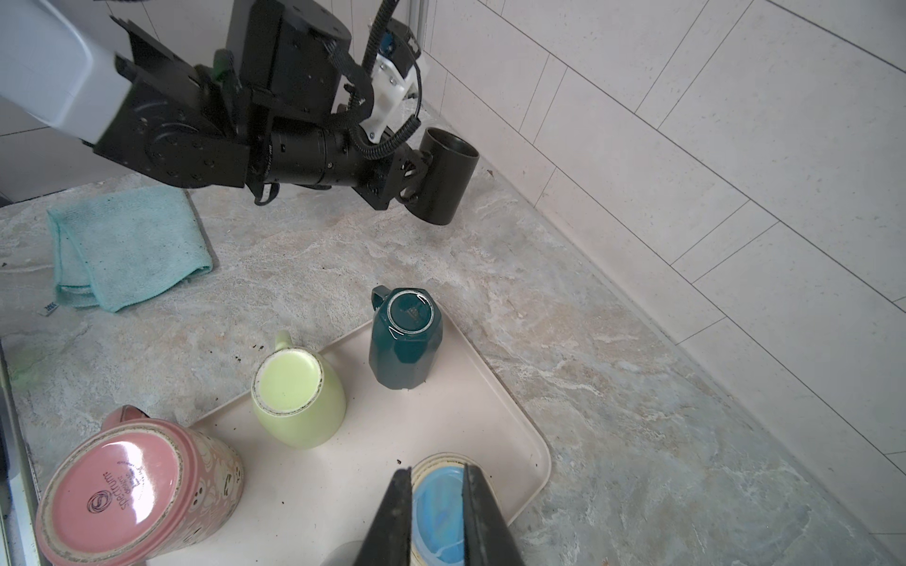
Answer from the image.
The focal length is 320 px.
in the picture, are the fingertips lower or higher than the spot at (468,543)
In the picture, the fingertips appear higher than the spot at (468,543).
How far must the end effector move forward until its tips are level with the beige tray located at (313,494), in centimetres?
Something like 14.9 centimetres.
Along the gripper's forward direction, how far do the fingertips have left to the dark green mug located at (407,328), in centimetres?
Around 20.4 centimetres to go.
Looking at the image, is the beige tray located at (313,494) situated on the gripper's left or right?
Pretty sure it's left.
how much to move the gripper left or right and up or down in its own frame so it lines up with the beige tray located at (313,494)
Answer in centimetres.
The sideways and vertical offset from the gripper's axis to the beige tray located at (313,494) is 12.4 centimetres to the left and 22.0 centimetres down.
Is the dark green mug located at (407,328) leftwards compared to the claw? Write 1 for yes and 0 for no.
1
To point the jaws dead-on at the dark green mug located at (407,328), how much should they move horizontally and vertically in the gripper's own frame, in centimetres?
Move the gripper 2.5 centimetres to the left and 7.1 centimetres down.
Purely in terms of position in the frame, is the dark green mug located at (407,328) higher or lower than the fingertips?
In the frame, the dark green mug located at (407,328) appears higher than the fingertips.
